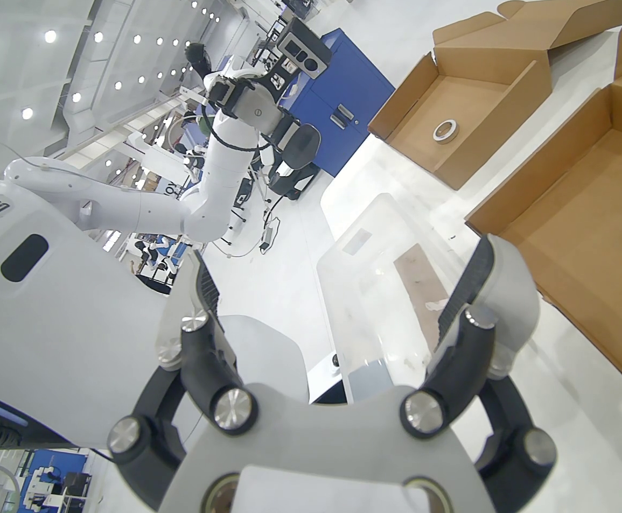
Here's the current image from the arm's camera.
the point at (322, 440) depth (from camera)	5.8 cm
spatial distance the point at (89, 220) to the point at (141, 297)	22.3 cm
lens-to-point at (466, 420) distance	29.8 cm
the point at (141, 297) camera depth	39.6 cm
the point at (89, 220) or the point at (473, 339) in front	The point at (473, 339)
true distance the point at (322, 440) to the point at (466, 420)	33.7 cm
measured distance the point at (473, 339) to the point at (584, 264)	31.1 cm
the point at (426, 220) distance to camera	44.9 cm
